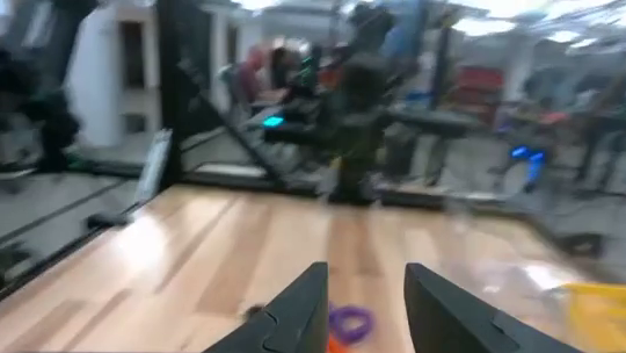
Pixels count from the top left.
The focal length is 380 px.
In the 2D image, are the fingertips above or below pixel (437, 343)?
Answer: above
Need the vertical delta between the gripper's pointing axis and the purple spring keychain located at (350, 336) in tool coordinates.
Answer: down by 0.185 m
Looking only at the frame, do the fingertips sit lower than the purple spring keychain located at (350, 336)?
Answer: no
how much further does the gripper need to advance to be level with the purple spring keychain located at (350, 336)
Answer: 0.204 m
